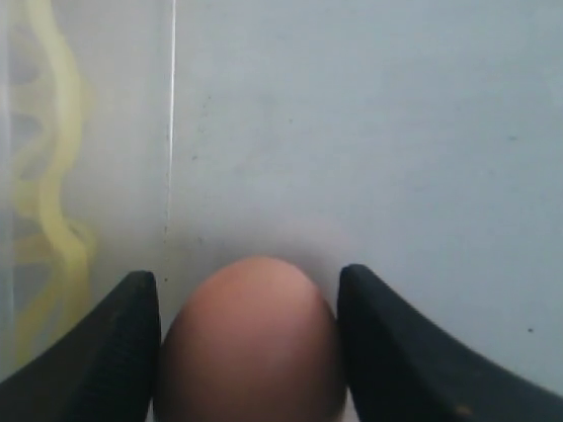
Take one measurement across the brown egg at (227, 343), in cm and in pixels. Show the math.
True size ≈ 3.7 cm
Edges: (164, 343), (338, 343)
Apparent size = 338 - 164 = 174 px
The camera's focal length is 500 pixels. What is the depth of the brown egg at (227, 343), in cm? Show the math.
Distance from the camera = focal length · true size / apparent size = 500 · 3.7 / 174 = 10.6 cm
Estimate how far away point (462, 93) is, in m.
0.11
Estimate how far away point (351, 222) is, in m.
0.12
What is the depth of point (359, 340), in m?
0.10
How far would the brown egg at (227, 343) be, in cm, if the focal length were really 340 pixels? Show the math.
Distance from the camera = focal length · true size / apparent size = 340 · 3.7 / 174 = 7.2 cm
